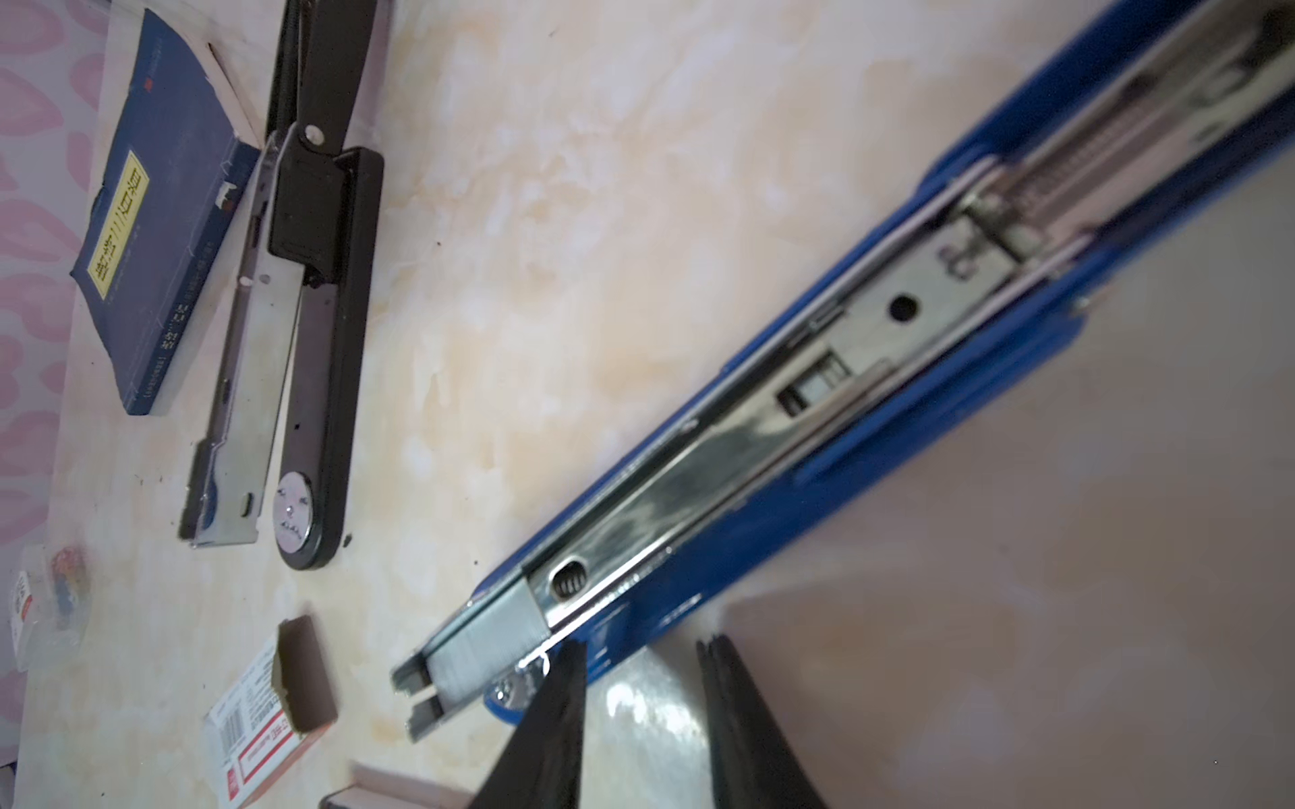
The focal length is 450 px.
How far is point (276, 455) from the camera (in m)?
0.202
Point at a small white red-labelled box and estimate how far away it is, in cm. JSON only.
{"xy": [276, 712], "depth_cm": 16.3}
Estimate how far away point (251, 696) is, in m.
0.172
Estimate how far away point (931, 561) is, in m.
0.081
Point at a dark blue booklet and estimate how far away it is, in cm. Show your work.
Position in the image: (186, 144)
Endpoints: (117, 385), (211, 50)
Apparent size = sqrt((211 - 117)**2 + (385 - 50)**2) = 348 px
Physical size ~ 20.1 cm
Distance from the camera = focal length * physical size / apparent size = 450 * 20.1 / 348 = 26.0 cm
